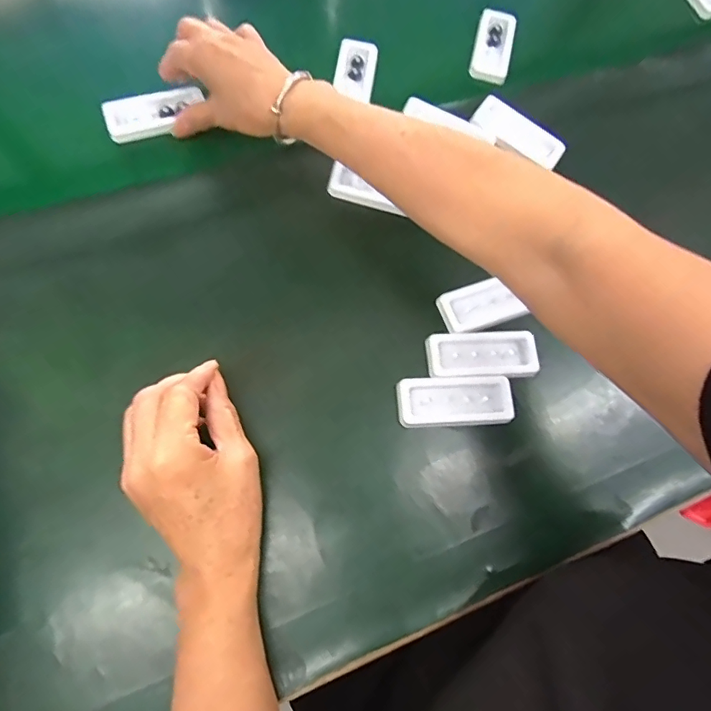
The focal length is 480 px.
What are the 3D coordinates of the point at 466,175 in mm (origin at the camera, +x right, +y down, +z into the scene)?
(68, -110, 293)

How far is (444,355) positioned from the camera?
378 mm

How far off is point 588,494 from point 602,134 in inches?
24.13

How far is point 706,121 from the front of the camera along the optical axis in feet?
1.987

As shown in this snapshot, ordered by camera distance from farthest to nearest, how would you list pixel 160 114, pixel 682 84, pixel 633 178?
pixel 633 178 → pixel 682 84 → pixel 160 114

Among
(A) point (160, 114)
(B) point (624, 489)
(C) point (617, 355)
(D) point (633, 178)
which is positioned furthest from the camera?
(D) point (633, 178)

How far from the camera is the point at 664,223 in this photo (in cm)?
76.9

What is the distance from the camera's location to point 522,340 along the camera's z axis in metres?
0.386

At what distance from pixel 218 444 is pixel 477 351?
8.29 inches

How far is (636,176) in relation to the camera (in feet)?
2.451

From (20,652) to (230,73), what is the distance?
0.619 meters

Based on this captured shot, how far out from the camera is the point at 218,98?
0.380m

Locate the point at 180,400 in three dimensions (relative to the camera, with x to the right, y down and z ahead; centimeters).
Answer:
(-10.1, 2.6, 27.7)

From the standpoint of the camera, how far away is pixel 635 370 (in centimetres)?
25.4

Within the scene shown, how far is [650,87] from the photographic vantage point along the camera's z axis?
2.061ft

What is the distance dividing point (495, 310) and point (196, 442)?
0.247 m

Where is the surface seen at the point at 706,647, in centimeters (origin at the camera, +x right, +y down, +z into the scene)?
(17.3, 14.4, 23.6)

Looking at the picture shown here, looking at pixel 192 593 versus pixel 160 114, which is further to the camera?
pixel 160 114

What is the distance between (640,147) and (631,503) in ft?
1.918

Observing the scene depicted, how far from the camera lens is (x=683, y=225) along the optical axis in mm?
750

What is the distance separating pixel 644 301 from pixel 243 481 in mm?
240

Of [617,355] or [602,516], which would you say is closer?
[617,355]

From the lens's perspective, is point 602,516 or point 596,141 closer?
point 602,516
